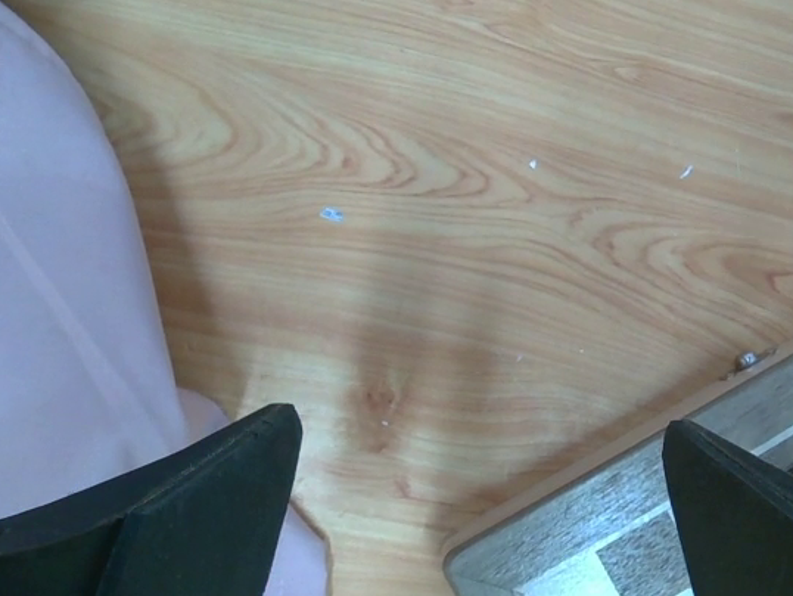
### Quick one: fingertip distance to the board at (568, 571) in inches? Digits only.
4.3

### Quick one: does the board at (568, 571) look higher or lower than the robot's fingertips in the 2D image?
lower

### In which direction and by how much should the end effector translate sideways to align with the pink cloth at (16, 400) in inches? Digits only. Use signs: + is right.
-5.5

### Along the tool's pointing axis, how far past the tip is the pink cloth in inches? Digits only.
1.0

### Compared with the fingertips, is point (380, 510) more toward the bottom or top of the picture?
bottom

